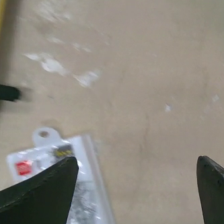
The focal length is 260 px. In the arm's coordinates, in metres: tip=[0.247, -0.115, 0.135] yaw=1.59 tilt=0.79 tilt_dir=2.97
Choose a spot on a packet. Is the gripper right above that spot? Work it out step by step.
Packet: at (90, 210)
Where the gripper would land: (118, 135)
Offset right in the image ≈ -0.029 m
Offset up in the image ≈ -0.076 m
Image right, in the arm's axes = (cos(yaw), sin(yaw)) = (cos(1.59), sin(1.59)) = (-0.019, 1.000)
Image up, in the arm's axes = (-sin(yaw), cos(yaw)) = (-1.000, -0.019)
Move = offset right × image right + offset up × image up = -0.029 × (-0.019, 1.000) + (-0.076) × (-1.000, -0.019) = (0.077, -0.028) m
New position = tip + move = (0.247, -0.115) + (0.077, -0.028) = (0.324, -0.143) m
Distance to move = √(0.077² + (-0.028)²) = 0.082 m
Lined up (within 0.02 m)? 0.082 ≥ 0.02, so no
